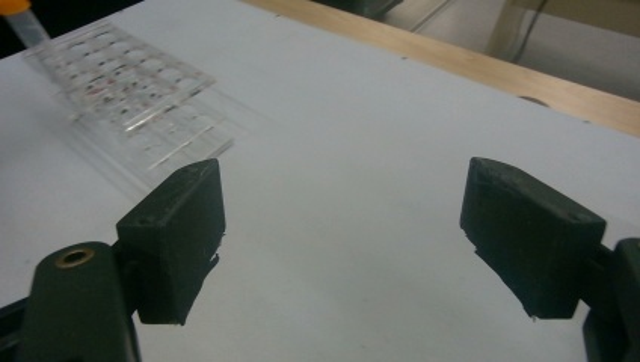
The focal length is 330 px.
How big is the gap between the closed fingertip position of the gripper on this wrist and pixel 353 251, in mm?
135

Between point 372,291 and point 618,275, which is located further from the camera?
point 372,291

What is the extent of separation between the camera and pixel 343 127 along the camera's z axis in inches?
12.68

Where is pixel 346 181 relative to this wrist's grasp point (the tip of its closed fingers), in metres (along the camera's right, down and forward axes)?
(0.014, -0.006, 0.167)

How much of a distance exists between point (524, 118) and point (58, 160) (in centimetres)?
44.8

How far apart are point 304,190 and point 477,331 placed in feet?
0.516

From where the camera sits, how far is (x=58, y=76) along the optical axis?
26.3 centimetres

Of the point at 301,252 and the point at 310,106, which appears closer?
the point at 301,252

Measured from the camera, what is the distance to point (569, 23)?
1.911m

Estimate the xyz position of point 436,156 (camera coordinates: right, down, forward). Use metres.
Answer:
(0.106, -0.022, 0.297)

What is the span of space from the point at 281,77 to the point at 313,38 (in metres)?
0.096

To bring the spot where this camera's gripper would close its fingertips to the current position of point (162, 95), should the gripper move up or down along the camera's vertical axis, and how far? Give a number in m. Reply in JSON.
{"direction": "up", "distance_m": 0.070}

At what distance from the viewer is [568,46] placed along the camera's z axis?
174.5 cm

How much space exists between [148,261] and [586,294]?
91 mm

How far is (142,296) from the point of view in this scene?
0.229ft

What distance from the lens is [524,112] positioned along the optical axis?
335mm

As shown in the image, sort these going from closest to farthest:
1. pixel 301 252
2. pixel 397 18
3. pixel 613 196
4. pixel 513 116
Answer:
pixel 301 252 → pixel 613 196 → pixel 513 116 → pixel 397 18

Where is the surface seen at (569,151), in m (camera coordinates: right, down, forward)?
(0.230, -0.027, 0.300)

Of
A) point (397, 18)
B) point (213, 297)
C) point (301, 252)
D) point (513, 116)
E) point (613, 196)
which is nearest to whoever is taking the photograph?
point (213, 297)

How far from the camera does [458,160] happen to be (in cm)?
29.4

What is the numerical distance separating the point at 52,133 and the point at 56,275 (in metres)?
0.341

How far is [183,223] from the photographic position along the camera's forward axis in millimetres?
75

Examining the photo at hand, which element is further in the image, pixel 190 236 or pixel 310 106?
pixel 310 106

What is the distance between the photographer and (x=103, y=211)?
26.1 cm

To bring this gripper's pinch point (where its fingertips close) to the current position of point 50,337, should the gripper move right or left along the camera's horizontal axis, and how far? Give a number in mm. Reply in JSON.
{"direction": "left", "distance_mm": 49}

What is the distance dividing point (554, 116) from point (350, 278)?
27.5cm

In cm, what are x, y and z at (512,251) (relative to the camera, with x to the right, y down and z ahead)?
(4.7, 1.7, 7.9)
